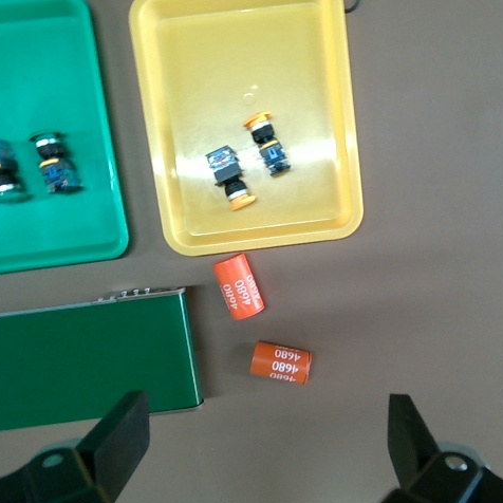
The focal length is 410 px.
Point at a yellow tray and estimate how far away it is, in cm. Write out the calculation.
Position in the image: (220, 60)
Endpoints: (147, 129), (353, 110)
Span in pixels = sqrt((353 - 147)^2 + (129 - 110)^2) = 207 px
Physical span ≈ 26.3 cm
Distance from the camera = focal length * physical span / span in pixels = 410 * 26.3 / 207 = 52.1 cm
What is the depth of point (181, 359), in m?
0.52
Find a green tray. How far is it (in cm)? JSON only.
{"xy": [30, 79], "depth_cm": 53.1}
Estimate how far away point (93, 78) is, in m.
0.52
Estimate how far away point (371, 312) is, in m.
0.59
